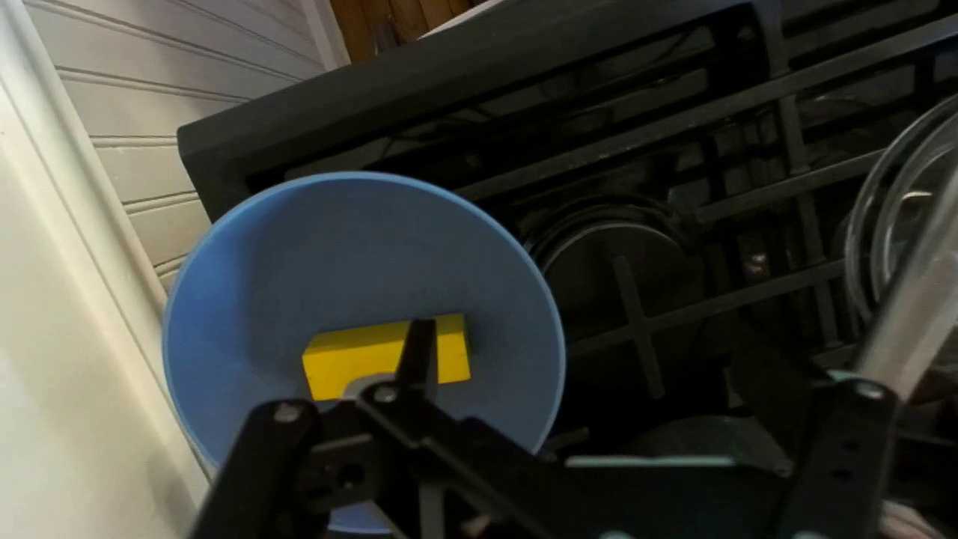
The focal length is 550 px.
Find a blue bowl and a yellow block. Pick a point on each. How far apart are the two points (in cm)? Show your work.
Blue bowl: at (354, 249), depth ≈ 27.0 cm
Yellow block: at (347, 354), depth ≈ 27.2 cm
Difference across the image ≈ 5.2 cm
Depth difference = 27.2 - 27.0 = 0.2 cm
Straight-line distance = √(difference across the image² + depth difference²) = √(5.2² + 0.2²) = 5.2 cm
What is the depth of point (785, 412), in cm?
13.2
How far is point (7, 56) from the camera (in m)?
0.30
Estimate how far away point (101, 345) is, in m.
0.32
